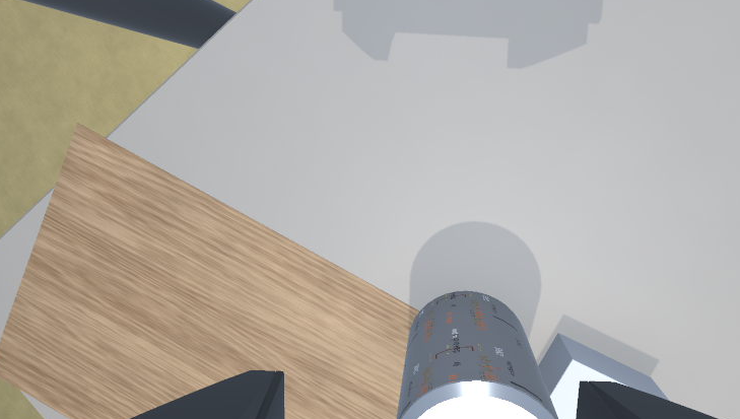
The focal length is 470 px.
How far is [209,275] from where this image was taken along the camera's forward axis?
1.057 feet

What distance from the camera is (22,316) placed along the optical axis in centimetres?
35.1

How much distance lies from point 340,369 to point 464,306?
0.344 ft

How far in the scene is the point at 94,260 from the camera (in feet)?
1.093

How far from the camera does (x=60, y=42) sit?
1.145 metres

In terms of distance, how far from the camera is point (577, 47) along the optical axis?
0.261m

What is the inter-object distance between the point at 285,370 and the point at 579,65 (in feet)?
0.883

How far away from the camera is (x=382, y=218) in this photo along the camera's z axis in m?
0.297

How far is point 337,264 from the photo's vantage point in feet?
1.008

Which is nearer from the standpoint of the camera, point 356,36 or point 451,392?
point 451,392

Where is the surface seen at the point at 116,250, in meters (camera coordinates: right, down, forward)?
(-0.177, 0.028, 0.329)

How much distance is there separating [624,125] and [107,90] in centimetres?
121.4

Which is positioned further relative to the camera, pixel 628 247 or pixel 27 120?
pixel 27 120

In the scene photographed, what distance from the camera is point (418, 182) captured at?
289mm

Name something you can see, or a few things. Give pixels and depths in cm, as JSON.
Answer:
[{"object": "can", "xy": [472, 375], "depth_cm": 19.9}]

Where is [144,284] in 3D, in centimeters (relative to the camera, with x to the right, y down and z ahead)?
(-15.8, 5.3, 33.1)

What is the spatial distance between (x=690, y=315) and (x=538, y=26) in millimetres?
192
